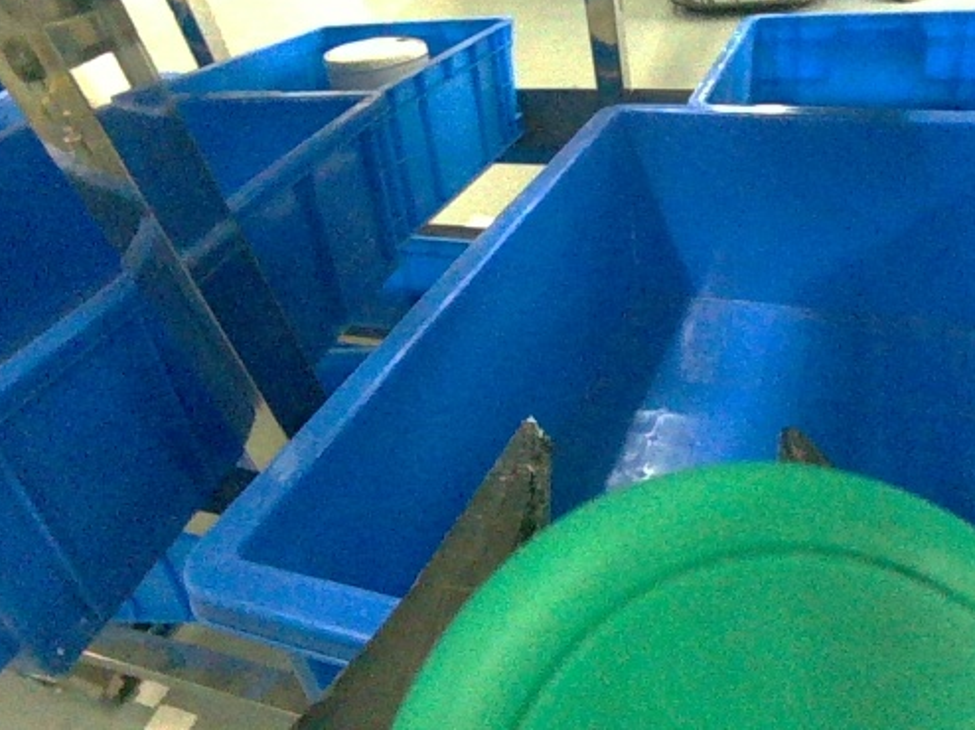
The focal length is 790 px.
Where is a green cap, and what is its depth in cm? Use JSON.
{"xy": [741, 596], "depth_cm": 7.0}
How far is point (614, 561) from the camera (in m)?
0.069
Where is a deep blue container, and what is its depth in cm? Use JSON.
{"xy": [974, 60], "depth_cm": 93.6}
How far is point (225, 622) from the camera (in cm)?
25.1
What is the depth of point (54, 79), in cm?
30.1
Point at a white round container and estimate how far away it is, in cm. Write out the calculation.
Pixel: (368, 64)
Endpoints: (328, 73), (427, 53)
Span in pixels = sqrt((427 - 328)^2 + (73 - 53)^2) = 101 px
Real span: about 13.3 cm
Depth = focal length * real span / span in pixels = 790 * 13.3 / 101 = 104.0 cm
